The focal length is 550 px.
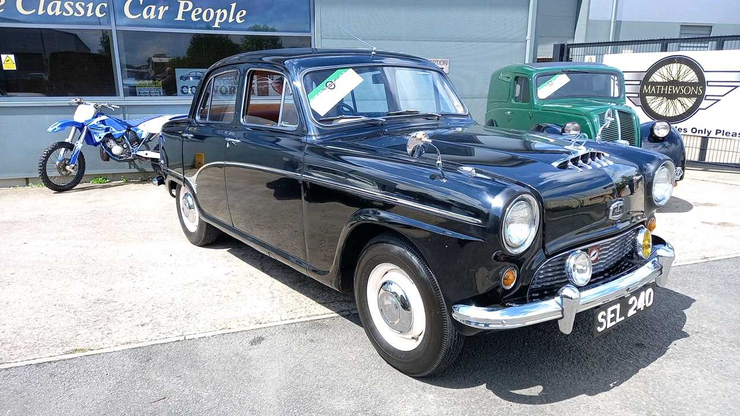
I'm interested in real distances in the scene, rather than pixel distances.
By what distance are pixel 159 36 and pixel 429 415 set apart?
7.60 meters

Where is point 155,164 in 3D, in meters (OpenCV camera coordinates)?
(-2.58, -0.52, 6.56)

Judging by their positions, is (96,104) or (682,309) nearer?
(682,309)

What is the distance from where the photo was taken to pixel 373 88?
3.79 metres

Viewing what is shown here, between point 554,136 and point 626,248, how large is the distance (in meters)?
0.99

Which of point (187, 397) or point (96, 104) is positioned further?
point (96, 104)

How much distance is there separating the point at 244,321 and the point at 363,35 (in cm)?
667

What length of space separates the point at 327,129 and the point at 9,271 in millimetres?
3173

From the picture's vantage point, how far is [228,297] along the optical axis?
4.07 meters

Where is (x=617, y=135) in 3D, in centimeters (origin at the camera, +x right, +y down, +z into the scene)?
(308, -91, 680)

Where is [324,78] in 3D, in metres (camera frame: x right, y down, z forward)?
(-0.31, -0.86, 3.64)

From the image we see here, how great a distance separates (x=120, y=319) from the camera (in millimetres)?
3711

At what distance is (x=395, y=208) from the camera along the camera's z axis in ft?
8.98

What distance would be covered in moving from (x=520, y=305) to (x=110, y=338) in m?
2.55

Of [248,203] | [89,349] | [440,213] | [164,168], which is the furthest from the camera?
[164,168]

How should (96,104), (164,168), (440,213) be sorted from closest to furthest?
(440,213) → (164,168) → (96,104)

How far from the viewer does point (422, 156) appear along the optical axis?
291cm

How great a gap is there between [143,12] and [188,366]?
6.75m

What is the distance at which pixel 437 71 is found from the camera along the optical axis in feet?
14.1

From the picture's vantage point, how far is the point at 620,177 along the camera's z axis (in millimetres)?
2973

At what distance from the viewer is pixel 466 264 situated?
2.48 m

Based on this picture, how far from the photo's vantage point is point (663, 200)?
131 inches

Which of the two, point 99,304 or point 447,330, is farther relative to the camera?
point 99,304
